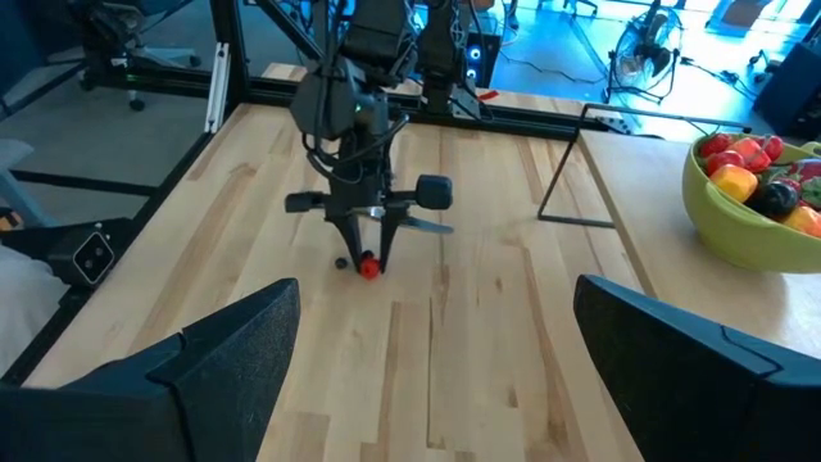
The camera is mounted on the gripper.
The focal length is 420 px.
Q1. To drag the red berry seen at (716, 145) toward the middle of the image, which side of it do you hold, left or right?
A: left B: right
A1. A: left

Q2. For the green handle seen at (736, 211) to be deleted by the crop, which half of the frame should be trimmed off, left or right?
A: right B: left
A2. A: right

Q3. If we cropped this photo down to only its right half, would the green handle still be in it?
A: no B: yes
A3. B: yes

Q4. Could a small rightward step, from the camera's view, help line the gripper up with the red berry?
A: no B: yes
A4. B: yes

